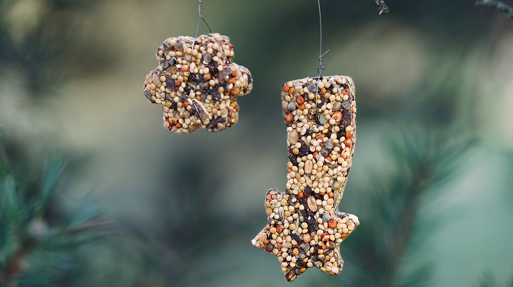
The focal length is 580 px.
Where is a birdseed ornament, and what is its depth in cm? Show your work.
Location: (313, 177)
Endpoints: (299, 274), (325, 77)
Apparent size = sqrt((325 - 299)^2 + (274 - 77)^2) = 199 px
Physical size: about 8.4 cm
Depth = focal length * physical size / apparent size = 580 * 8.4 / 199 = 24.5 cm
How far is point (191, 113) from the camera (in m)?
0.242
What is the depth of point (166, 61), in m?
0.242
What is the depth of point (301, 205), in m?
0.247
